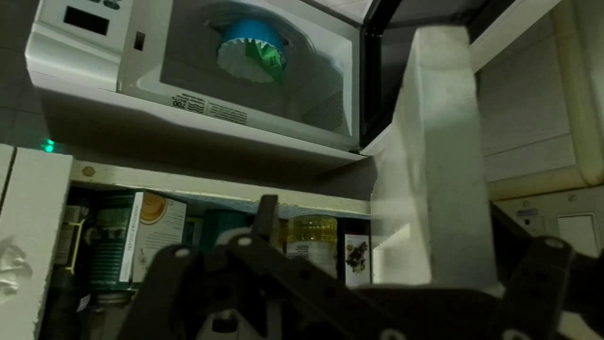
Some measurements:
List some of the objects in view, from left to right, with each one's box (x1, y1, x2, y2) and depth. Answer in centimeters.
- white cabinet door: [0, 148, 72, 340]; 32.5 cm
- white cabinet door: [0, 144, 14, 202]; 32.7 cm
- white microwave: [26, 0, 559, 180]; 40.6 cm
- dark green container: [200, 210, 248, 252]; 53.0 cm
- yellow oil bottle: [286, 215, 337, 278]; 53.2 cm
- beige pipe: [551, 0, 604, 186]; 32.8 cm

